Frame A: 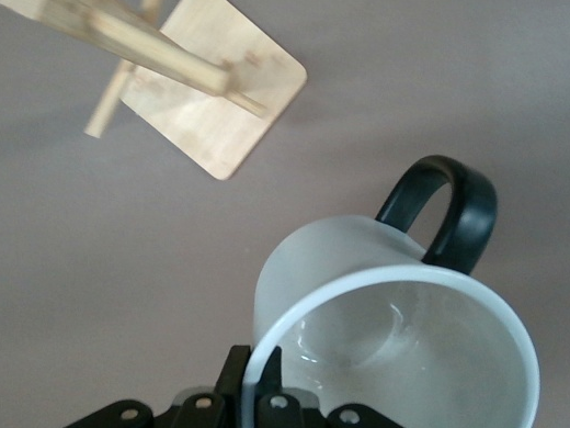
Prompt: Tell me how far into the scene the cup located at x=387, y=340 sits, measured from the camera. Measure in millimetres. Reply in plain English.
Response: That's 215 millimetres.

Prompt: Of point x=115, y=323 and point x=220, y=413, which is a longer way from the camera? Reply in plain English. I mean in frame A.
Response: That's point x=115, y=323.

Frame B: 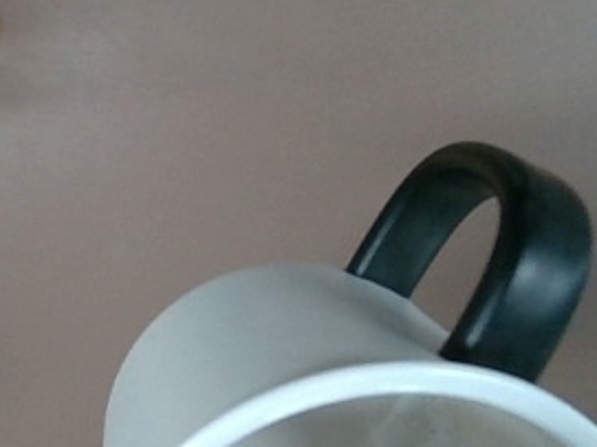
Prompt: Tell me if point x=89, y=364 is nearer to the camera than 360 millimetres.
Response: nope

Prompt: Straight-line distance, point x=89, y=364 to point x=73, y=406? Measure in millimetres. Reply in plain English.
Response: Roughly 31 millimetres in a straight line.

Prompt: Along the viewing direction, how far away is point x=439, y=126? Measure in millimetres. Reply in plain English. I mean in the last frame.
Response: Around 526 millimetres.

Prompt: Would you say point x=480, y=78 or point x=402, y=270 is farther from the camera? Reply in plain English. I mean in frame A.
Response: I'd go with point x=480, y=78.

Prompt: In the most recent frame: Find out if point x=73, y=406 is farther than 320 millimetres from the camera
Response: yep

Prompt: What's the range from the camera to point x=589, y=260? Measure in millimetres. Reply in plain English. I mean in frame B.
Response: Somewhere near 132 millimetres.

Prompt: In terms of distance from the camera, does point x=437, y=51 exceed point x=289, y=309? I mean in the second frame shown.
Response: yep

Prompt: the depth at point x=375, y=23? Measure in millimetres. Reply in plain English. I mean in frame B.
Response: That's 515 millimetres.

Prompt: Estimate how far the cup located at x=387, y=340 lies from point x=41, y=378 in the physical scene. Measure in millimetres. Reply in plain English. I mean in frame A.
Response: Estimated: 540 millimetres.

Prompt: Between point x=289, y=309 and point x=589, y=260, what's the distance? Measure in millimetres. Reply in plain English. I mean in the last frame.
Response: Looks like 48 millimetres.

